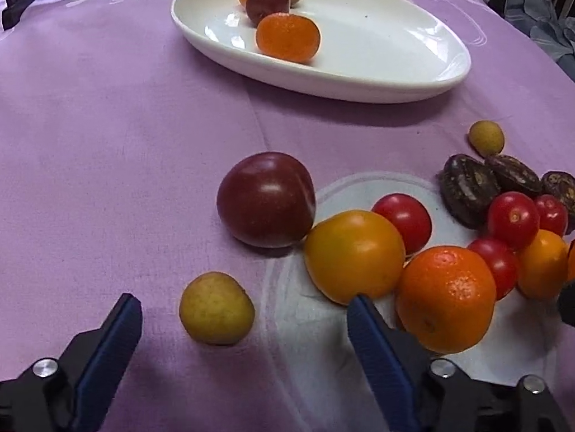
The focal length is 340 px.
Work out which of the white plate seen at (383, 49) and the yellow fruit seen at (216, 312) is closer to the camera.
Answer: The yellow fruit
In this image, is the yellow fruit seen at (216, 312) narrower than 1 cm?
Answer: No
